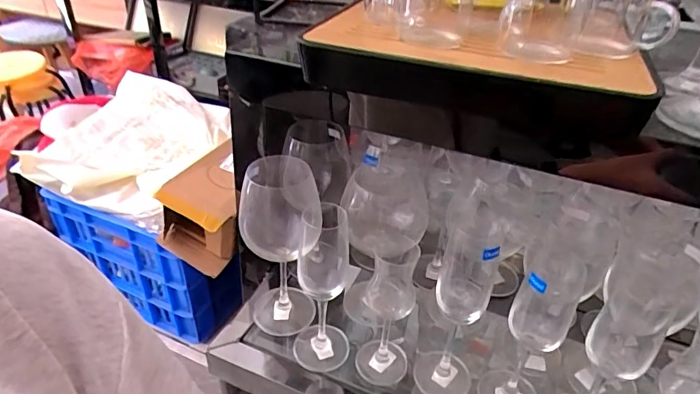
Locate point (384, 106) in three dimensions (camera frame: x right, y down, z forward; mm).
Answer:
(28, -74, 385)

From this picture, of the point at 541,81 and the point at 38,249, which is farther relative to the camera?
the point at 541,81

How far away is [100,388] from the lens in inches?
8.98

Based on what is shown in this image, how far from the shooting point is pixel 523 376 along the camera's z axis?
0.569 meters

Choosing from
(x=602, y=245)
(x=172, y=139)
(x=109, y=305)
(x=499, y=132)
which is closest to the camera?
(x=109, y=305)

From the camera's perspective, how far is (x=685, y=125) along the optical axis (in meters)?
0.373

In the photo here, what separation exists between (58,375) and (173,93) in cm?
88.8

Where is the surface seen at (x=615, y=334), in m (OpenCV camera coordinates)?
(0.300, 0.155, 0.530)

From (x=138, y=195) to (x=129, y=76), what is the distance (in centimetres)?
38.3

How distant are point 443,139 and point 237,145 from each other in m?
0.289

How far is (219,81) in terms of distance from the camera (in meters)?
2.001

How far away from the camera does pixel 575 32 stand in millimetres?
396

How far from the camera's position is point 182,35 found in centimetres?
231.7

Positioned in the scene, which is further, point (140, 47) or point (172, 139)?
point (140, 47)

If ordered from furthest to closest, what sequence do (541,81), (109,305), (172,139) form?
(172,139)
(541,81)
(109,305)

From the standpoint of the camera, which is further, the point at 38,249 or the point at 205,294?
the point at 205,294

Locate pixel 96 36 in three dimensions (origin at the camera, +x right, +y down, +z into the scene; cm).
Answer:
(-124.8, -79.1, 231.1)

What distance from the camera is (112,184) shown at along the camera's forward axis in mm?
792

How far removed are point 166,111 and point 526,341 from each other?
0.832m

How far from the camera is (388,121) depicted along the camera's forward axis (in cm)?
40.5

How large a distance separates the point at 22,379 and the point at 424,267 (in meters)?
0.616

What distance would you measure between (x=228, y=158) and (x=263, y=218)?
0.205 metres

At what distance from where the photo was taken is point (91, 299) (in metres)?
0.236
